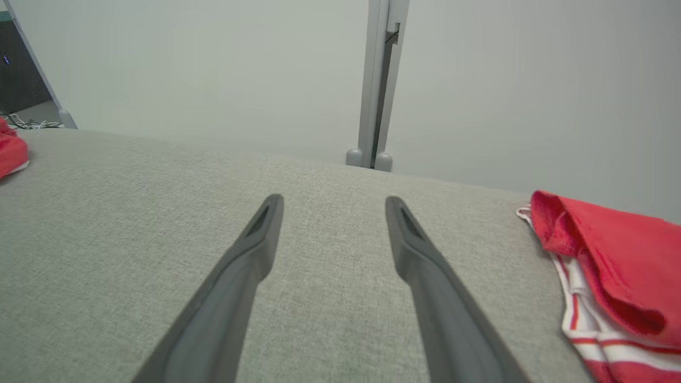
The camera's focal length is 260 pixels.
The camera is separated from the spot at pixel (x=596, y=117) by 0.439 metres.
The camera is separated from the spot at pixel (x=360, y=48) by 0.486 metres.
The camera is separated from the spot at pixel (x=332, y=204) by 0.248 metres.
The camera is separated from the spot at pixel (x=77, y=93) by 0.739 metres.
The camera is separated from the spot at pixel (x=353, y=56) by 0.496 metres.
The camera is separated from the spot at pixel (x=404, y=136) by 0.559 metres.
